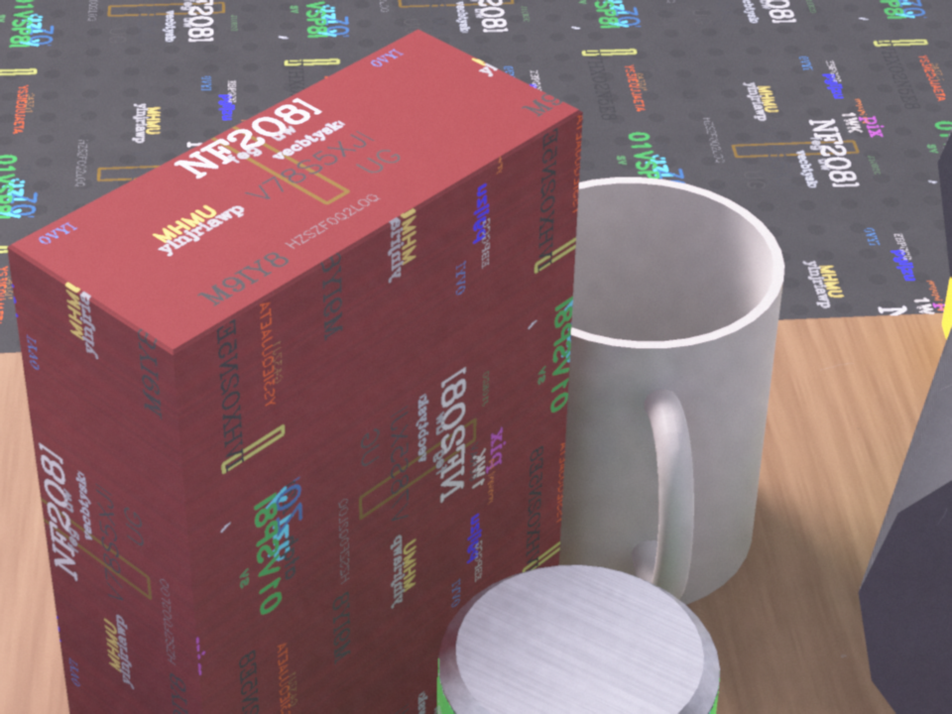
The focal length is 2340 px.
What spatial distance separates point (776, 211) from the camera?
2557 mm

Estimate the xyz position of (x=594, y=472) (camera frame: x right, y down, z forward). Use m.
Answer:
(0.035, 0.034, 0.696)

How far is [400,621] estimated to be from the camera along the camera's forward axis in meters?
0.645

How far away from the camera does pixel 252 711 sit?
0.609 meters

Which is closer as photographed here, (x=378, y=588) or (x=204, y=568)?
(x=204, y=568)

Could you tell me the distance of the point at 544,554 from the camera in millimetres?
690

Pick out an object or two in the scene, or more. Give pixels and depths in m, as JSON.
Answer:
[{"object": "mug", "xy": [667, 390], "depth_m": 0.674}]

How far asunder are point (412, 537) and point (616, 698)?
0.110 metres

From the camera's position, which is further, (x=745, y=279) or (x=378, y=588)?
(x=745, y=279)

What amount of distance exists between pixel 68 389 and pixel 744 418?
0.737ft

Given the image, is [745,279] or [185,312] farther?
[745,279]

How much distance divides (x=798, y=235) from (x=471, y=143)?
6.457ft

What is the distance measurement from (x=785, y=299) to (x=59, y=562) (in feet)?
6.153

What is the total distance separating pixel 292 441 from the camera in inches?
22.38

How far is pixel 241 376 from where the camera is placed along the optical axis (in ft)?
1.778

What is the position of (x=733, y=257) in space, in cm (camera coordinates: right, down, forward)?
(8.0, -3.1, 72.8)

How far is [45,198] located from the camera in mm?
2553

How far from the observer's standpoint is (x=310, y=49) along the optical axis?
9.208 feet
